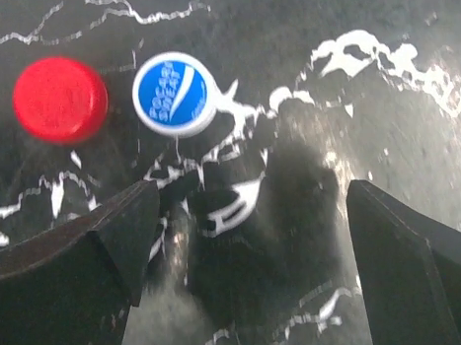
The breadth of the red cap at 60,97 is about three centimetres.
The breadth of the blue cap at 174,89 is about three centimetres.
